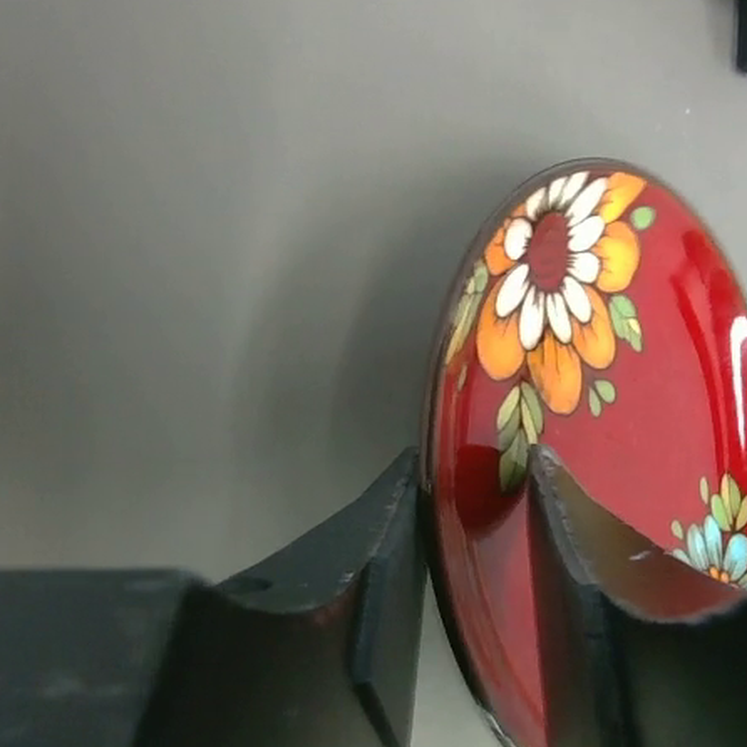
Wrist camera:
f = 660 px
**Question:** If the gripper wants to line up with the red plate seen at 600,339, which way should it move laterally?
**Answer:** right

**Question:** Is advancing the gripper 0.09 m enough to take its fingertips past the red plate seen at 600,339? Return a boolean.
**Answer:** True

